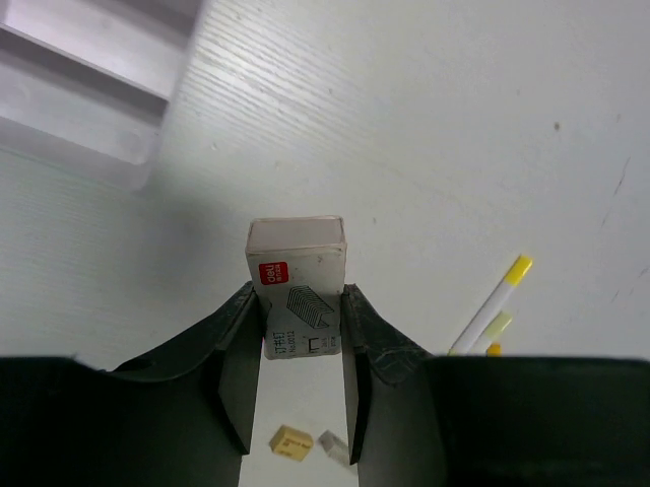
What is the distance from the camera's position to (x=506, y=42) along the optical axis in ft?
1.010

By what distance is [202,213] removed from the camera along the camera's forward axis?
27.6cm

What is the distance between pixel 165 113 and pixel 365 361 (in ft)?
0.729

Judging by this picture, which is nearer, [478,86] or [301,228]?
[301,228]

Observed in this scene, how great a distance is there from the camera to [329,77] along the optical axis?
10.80 inches

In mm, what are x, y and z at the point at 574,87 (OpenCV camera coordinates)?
(223, -138, 342)

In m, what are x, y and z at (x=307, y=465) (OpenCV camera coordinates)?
(-0.010, 0.209, 0.380)

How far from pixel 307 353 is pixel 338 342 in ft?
0.043

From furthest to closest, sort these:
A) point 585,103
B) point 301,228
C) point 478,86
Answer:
point 585,103 → point 478,86 → point 301,228

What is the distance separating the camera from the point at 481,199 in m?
0.347

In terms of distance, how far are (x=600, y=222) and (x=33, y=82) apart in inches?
19.31

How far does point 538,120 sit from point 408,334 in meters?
0.220

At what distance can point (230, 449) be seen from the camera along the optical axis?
0.313ft

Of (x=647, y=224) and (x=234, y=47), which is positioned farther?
(x=647, y=224)

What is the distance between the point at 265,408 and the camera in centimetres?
34.3

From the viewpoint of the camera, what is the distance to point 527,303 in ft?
1.334

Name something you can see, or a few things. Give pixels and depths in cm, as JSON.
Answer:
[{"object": "small white box", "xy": [296, 274], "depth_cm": 12.8}, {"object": "tray", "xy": [91, 91], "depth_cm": 23.1}]

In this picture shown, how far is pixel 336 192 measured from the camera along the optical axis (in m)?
0.303
